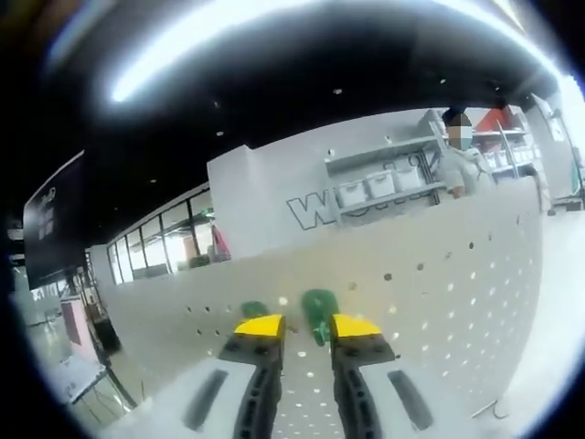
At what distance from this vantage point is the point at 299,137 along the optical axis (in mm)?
2734

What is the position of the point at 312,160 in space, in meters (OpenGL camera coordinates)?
(0.106, 0.927, -2.701)

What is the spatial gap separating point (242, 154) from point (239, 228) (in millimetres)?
1115

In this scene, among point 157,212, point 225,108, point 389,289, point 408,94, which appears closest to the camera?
point 389,289

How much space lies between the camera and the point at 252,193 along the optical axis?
2629 mm

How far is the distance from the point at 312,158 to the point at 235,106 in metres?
1.32

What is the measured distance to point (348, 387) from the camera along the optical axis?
0.168ft

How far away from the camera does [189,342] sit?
15.4 cm

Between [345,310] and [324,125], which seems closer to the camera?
[345,310]

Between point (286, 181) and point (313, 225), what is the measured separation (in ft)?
2.45

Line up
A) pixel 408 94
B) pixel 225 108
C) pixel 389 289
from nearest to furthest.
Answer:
1. pixel 389 289
2. pixel 225 108
3. pixel 408 94

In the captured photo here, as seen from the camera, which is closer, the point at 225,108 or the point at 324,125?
the point at 225,108

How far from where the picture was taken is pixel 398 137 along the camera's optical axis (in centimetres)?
245.5

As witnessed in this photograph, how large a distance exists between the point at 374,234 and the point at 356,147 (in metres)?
2.79

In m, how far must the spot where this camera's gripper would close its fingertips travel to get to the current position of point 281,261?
0.04

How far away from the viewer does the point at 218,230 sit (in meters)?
2.59

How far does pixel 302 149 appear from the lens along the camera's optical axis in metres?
2.73

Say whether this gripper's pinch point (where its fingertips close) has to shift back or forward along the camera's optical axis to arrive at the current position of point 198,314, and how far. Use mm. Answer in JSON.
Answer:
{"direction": "forward", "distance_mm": 22}

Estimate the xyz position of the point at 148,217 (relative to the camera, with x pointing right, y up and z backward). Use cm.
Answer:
(-408.1, 19.1, -383.6)

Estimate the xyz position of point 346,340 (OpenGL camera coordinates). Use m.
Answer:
(0.021, -0.058, -0.083)

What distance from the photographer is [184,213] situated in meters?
3.68

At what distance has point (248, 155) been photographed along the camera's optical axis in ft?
8.85

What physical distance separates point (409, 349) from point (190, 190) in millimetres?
4351

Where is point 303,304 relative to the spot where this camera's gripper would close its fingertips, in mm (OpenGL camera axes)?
(-12, -3, -6)

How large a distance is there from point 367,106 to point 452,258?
2974 mm

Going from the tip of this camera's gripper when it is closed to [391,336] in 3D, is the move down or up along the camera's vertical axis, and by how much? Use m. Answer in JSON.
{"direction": "down", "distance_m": 0.032}
